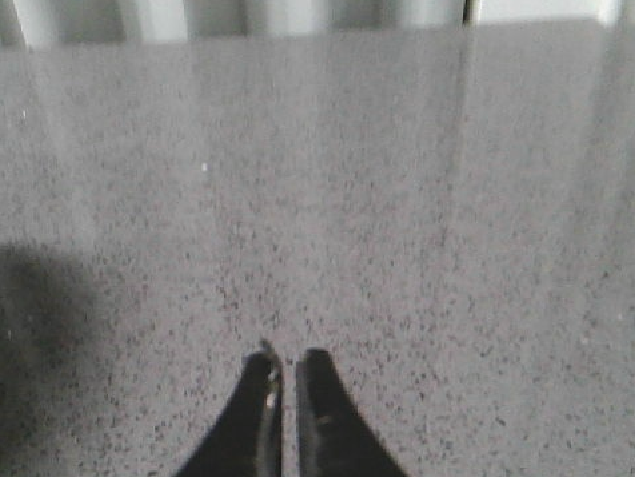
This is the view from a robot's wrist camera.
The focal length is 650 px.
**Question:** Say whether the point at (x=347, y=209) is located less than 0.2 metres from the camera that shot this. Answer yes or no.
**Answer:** no

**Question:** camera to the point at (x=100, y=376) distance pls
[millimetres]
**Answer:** approximately 285 millimetres

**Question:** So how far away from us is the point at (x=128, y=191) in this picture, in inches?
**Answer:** approximately 15.9 inches

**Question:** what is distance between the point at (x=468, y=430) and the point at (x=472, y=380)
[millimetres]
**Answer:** approximately 26 millimetres

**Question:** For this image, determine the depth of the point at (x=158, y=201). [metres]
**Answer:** approximately 0.395 metres

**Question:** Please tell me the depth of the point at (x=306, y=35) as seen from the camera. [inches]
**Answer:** approximately 24.4 inches

